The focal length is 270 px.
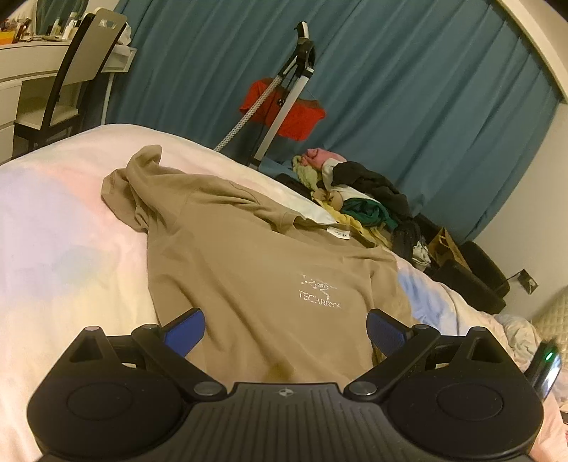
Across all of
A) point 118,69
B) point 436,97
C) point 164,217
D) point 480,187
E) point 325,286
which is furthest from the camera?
point 480,187

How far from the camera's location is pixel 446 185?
1574mm

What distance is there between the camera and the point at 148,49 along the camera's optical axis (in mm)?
1150

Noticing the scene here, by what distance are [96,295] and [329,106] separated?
1.529 m

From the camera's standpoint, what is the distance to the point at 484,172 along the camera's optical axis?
59.10 inches

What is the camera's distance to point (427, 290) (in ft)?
1.939

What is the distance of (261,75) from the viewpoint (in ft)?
4.257

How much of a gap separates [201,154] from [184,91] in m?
1.231

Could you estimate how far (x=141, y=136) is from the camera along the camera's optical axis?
42.5cm

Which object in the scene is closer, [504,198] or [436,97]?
[436,97]

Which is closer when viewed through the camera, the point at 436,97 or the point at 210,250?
the point at 210,250

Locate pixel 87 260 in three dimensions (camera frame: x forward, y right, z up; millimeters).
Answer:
(209, -205, -14)

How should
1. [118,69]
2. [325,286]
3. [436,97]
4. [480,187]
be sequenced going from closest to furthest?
1. [325,286]
2. [118,69]
3. [436,97]
4. [480,187]

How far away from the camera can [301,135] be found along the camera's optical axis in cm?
112.6

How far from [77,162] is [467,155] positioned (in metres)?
2.000

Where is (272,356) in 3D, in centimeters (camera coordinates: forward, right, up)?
(24.7, -1.8, -10.8)

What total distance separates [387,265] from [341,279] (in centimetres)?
15.3

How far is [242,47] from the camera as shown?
1.205 meters

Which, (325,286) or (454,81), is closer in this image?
(325,286)

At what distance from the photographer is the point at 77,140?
315 mm

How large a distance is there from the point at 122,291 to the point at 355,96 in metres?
1.571

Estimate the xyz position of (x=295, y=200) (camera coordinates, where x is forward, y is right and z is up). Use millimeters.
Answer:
(556, 10, 99)

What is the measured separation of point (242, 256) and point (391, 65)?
155.3 cm
